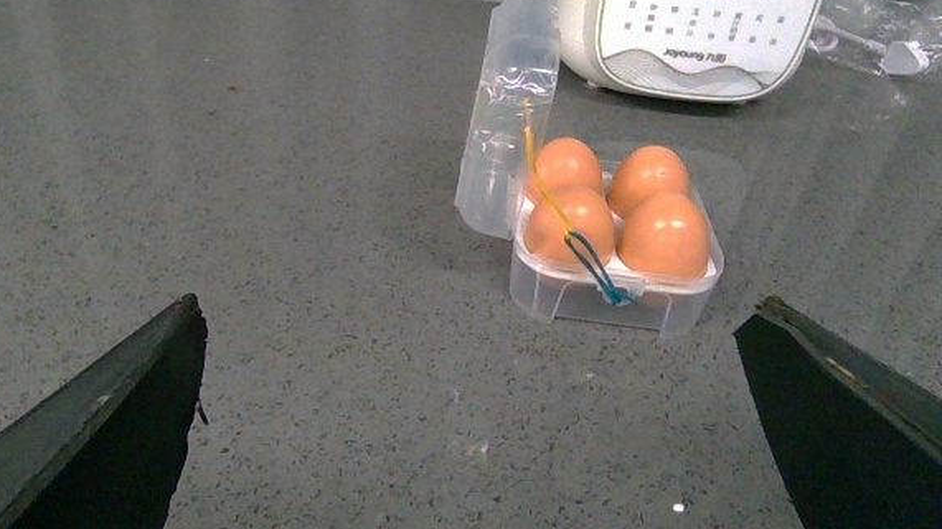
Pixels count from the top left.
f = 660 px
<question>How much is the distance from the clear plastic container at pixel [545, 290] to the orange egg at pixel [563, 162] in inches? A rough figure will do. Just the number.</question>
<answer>3</answer>
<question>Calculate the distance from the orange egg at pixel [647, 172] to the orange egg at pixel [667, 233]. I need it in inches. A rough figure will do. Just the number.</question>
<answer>2</answer>
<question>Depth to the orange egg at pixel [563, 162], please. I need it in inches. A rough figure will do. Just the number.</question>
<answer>13</answer>
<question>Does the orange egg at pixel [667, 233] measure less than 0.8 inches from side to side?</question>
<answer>Nope.</answer>
